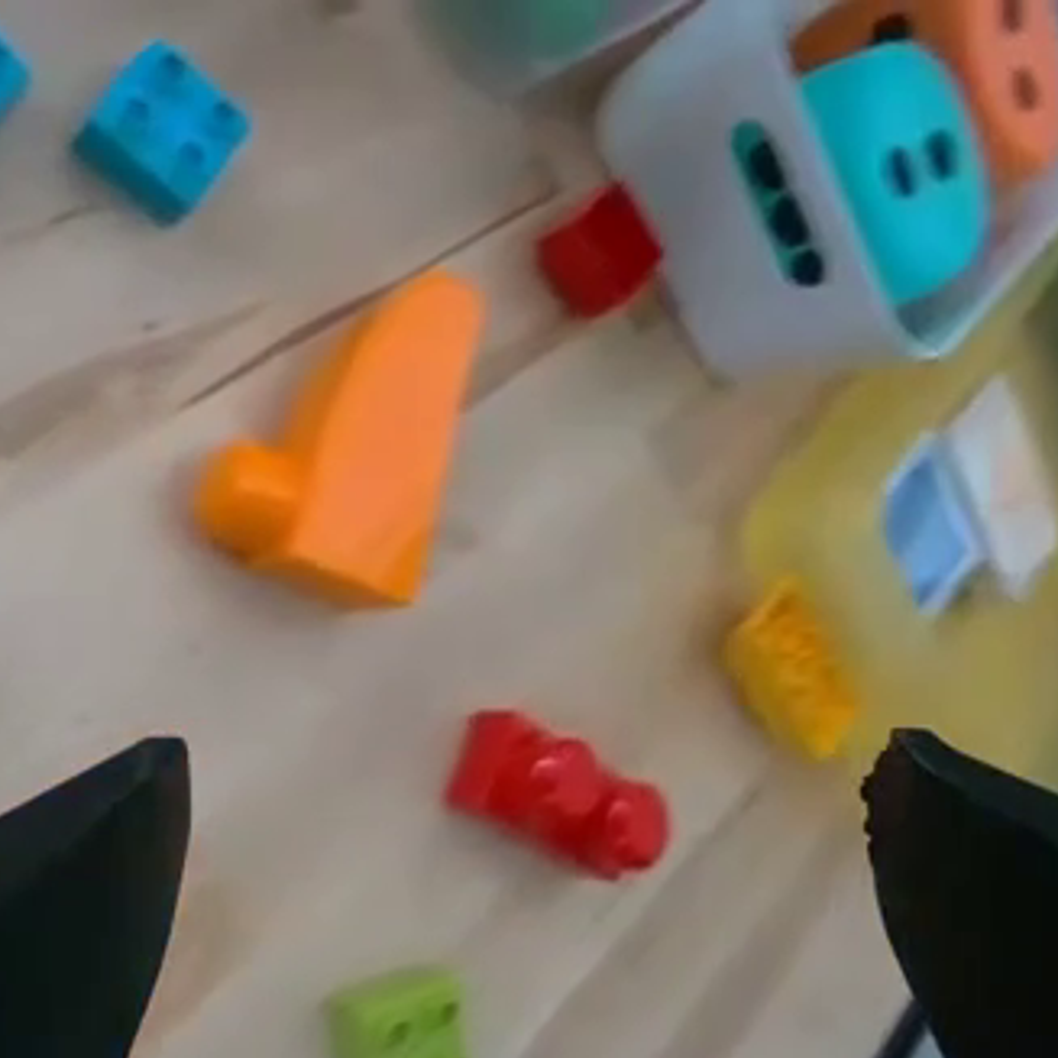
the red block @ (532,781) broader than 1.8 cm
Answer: yes
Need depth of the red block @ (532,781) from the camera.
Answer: 30.1 cm
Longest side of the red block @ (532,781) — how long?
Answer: 6.7 cm
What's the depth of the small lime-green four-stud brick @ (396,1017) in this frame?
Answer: 28.0 cm
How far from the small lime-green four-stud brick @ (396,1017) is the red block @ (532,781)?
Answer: 7.4 cm
